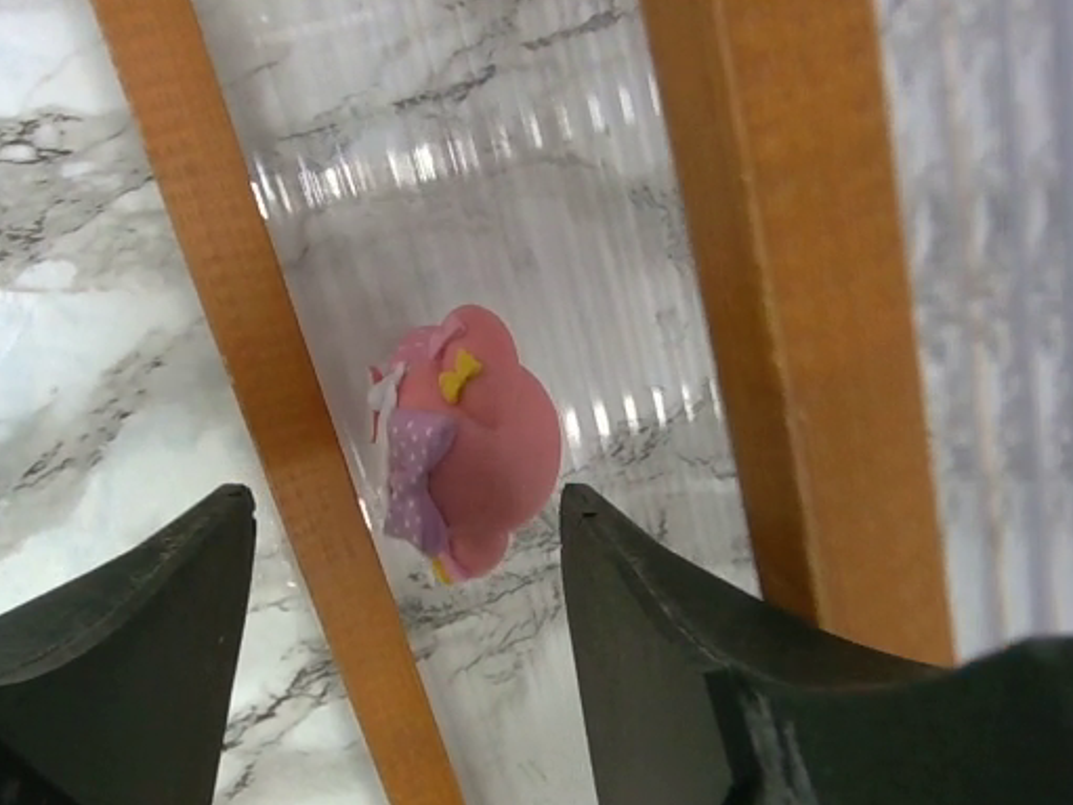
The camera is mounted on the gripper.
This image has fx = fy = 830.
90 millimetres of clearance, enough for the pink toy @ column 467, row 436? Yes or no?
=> yes
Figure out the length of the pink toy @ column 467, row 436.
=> Around 56 millimetres long.
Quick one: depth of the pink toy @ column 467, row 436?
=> About 164 millimetres from the camera.
